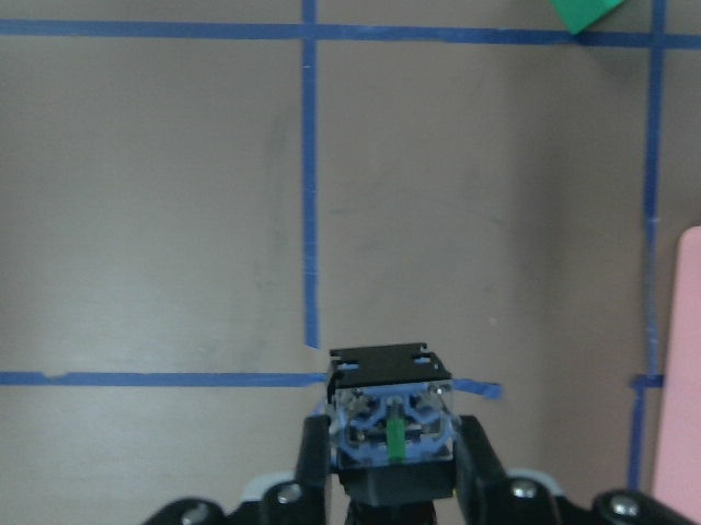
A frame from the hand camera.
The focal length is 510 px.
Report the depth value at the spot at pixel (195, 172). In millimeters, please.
I'd estimate 341 mm.

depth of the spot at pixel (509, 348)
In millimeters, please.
I'd say 360 mm.

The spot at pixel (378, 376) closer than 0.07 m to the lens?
Nope.

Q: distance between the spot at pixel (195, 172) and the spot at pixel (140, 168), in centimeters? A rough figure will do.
It's about 4 cm.

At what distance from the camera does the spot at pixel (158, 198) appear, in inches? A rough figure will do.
About 13 in.

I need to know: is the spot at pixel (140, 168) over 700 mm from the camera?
Nope.

